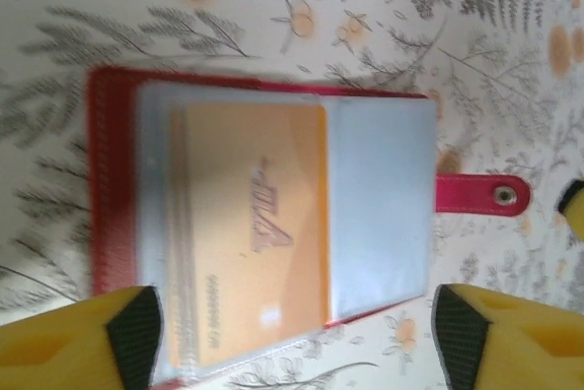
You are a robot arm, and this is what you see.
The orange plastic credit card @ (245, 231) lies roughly 5 centimeters from the fingertips.
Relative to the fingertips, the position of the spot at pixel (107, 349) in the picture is lower.
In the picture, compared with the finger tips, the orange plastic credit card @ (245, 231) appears higher.
